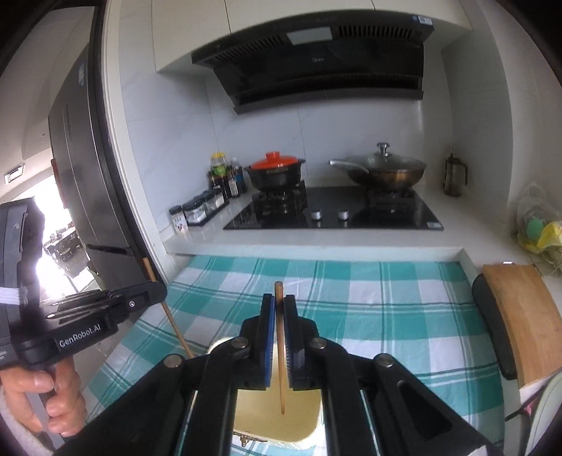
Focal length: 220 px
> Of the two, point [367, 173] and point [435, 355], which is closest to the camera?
point [435, 355]
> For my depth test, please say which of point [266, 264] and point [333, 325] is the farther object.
point [266, 264]
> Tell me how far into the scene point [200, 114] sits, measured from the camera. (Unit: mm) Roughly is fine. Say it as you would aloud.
nine hundred twenty-seven millimetres
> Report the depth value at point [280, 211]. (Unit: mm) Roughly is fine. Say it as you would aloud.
eight hundred ten millimetres
